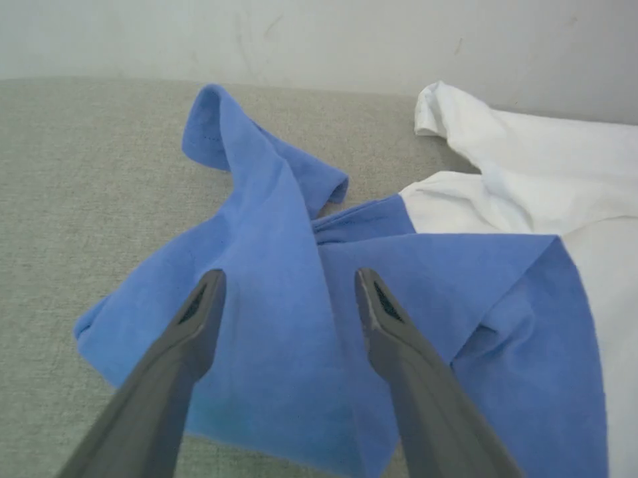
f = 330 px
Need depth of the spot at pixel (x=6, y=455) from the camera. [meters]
about 0.109 meters
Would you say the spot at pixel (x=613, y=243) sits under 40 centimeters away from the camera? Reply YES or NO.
YES
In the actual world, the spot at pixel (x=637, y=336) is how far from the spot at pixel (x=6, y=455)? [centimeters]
about 28.0 centimeters
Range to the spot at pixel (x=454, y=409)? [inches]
about 2.5 inches
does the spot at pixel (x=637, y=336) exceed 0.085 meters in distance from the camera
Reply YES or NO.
YES
